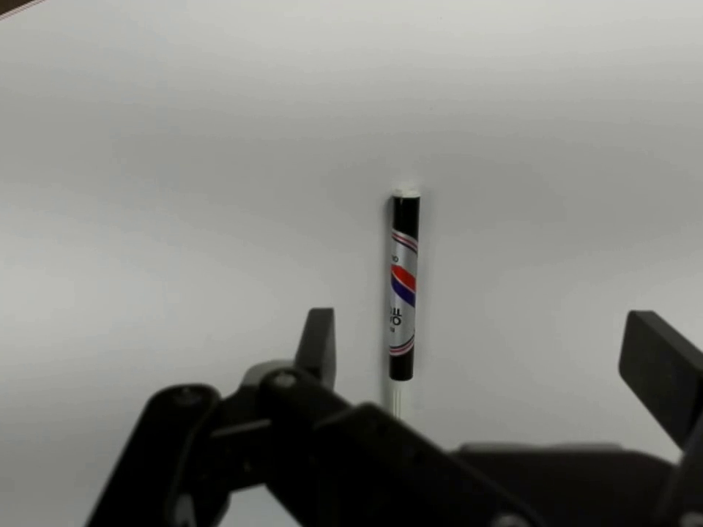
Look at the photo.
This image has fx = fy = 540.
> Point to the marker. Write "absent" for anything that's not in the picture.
(404, 292)
